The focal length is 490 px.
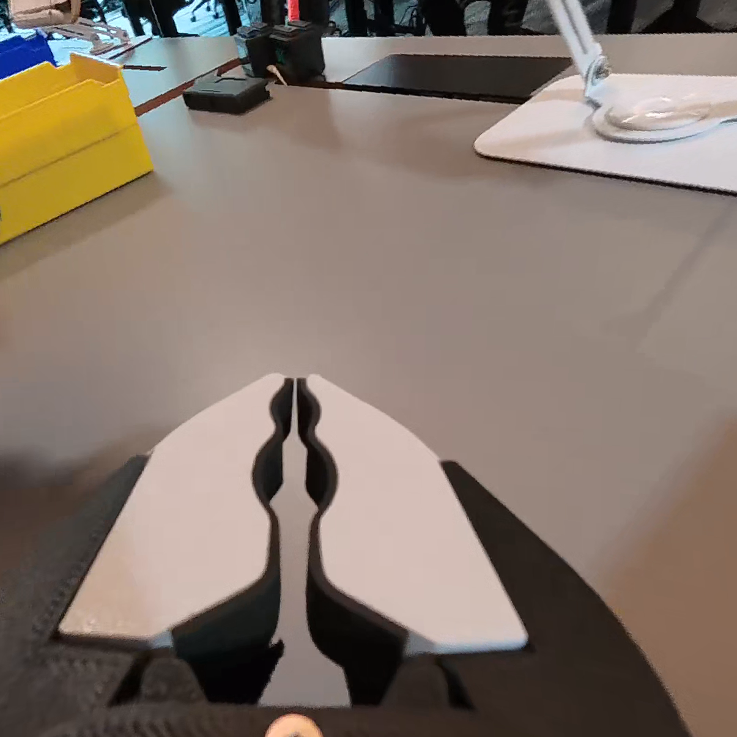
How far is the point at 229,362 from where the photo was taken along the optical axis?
11.83 inches

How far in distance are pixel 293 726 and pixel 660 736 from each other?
0.137 feet

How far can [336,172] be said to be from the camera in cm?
47.1

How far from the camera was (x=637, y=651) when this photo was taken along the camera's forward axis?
0.068 meters

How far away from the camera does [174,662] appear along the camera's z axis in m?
0.055

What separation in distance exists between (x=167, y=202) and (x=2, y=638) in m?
0.503

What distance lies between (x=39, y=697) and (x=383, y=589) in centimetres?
4.6

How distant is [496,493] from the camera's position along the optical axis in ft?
0.710

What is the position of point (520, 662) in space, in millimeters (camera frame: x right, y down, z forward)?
(19, 38, 64)

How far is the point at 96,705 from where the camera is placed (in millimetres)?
50

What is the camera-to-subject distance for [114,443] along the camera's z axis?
10.31 inches

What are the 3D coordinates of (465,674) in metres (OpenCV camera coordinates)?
(0.011, 0.039, 0.061)

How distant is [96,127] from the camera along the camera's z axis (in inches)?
19.25

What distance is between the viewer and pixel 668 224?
0.339 m

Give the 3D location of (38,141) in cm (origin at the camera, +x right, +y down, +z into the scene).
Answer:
(-32.5, -21.9, 45.6)
